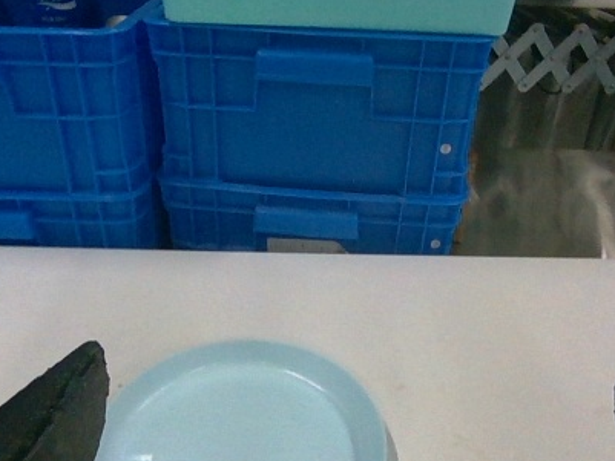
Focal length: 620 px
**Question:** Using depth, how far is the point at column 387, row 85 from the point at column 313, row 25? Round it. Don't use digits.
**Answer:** three inches

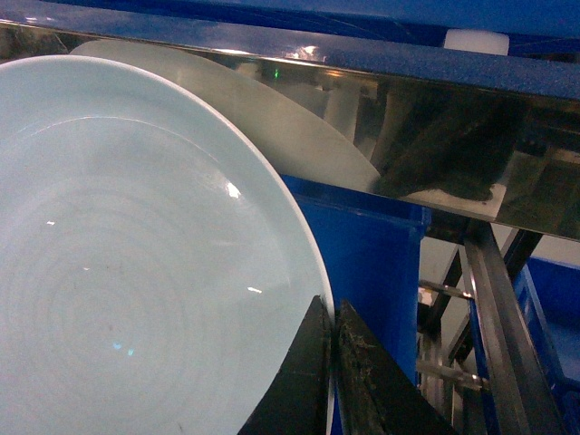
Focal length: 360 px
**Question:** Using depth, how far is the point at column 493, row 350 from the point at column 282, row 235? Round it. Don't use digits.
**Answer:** twenty-three inches

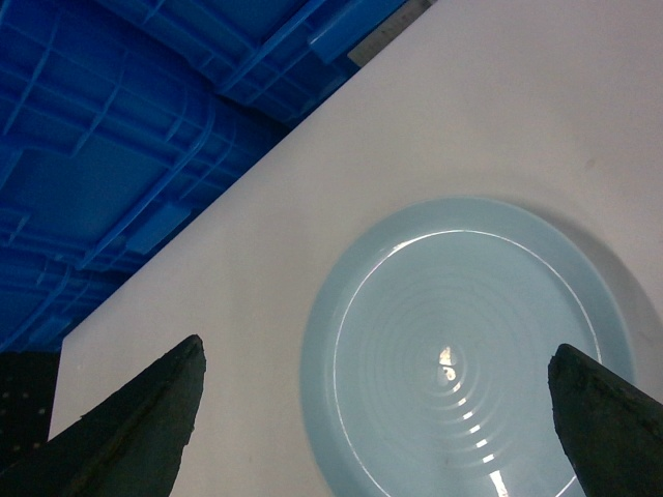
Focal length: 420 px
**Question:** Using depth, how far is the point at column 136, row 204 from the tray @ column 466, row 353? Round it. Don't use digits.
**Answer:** fifteen inches

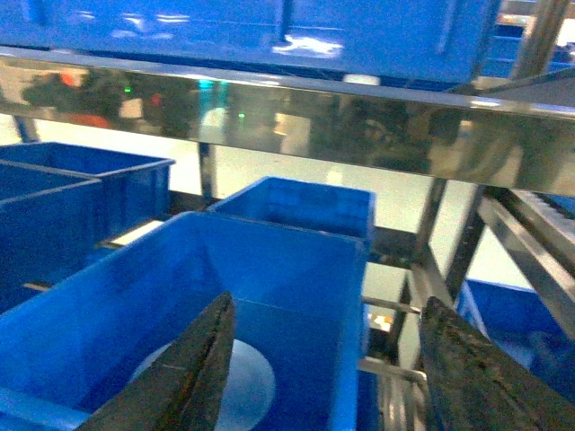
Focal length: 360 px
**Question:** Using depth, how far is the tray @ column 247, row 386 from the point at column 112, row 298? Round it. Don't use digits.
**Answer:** eight inches

